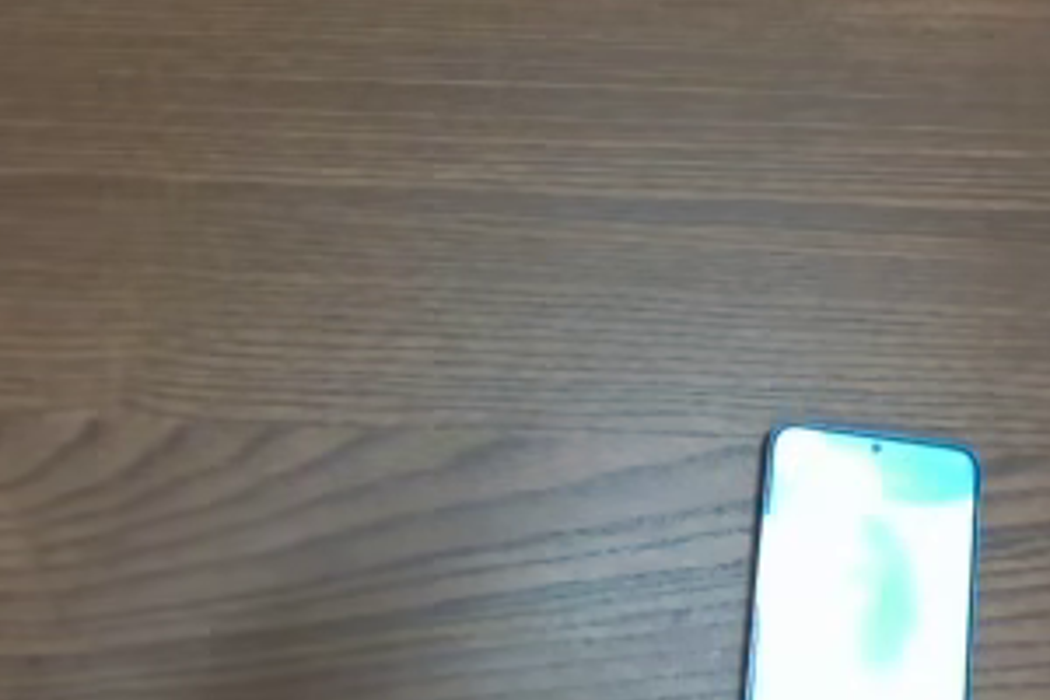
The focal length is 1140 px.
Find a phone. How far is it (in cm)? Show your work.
Pixel: (869, 530)
Endpoints: (750, 661), (966, 680)
Apparent size = sqrt((966 - 750)^2 + (680 - 661)^2) = 217 px
Physical size: about 7.4 cm
Distance = focal length * physical size / apparent size = 1140 * 7.4 / 217 = 38.9 cm
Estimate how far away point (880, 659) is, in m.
0.383
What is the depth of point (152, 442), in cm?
39.2
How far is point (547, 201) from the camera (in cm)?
42.1
